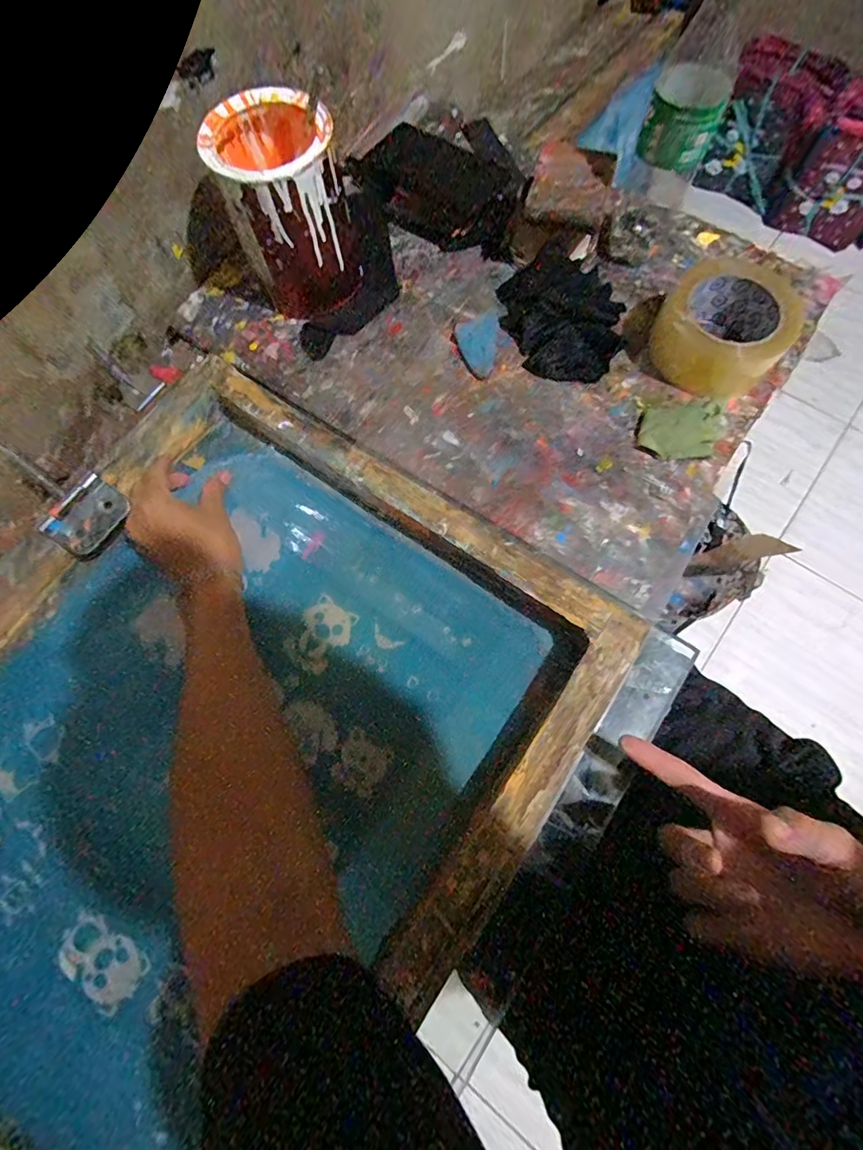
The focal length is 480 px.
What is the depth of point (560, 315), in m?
0.466
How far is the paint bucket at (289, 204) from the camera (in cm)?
45.5
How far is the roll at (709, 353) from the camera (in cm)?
44.6
